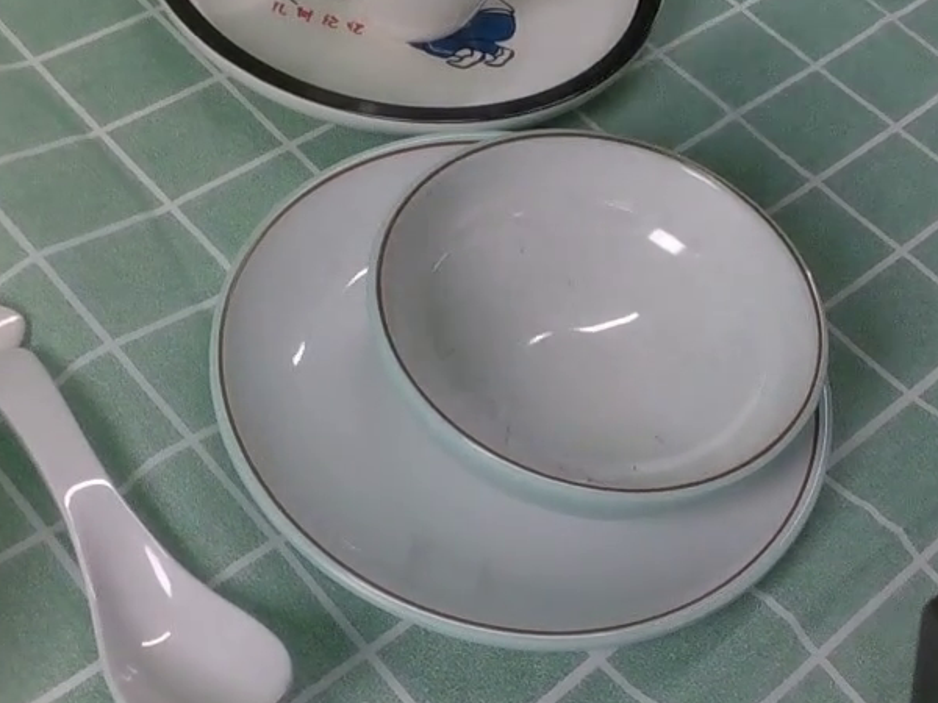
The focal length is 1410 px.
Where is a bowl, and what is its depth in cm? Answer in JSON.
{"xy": [601, 321], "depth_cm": 44.2}
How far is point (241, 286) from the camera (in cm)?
41.8
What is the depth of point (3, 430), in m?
0.398
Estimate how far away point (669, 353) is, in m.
0.438
